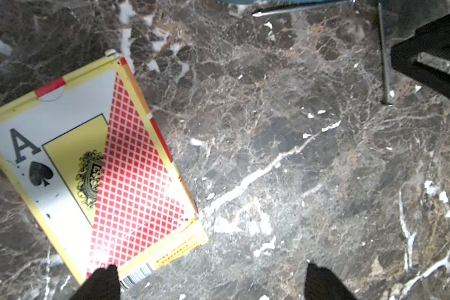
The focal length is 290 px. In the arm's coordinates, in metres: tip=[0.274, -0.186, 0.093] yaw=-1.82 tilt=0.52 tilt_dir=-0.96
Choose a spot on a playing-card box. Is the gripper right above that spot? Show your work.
Playing-card box: at (95, 170)
Spot straight below the gripper: (174, 211)
Error right in the picture ≈ -0.038 m
Error up in the picture ≈ 0.023 m
Picture right, in the arm's axes = (cos(yaw), sin(yaw)) = (cos(-1.82), sin(-1.82)) = (-0.247, -0.969)
Picture up, in the arm's axes = (-sin(yaw), cos(yaw)) = (0.969, -0.247)
Move = error right · picture right + error up · picture up = -0.038 · (-0.247, -0.969) + 0.023 · (0.969, -0.247) = (0.032, 0.031) m
New position = tip + move = (0.274, -0.186) + (0.032, 0.031) = (0.306, -0.155) m
Distance to move = √(0.032² + 0.031²) = 0.045 m
Lined up (within 0.02 m)? 0.045 ≥ 0.02, so no
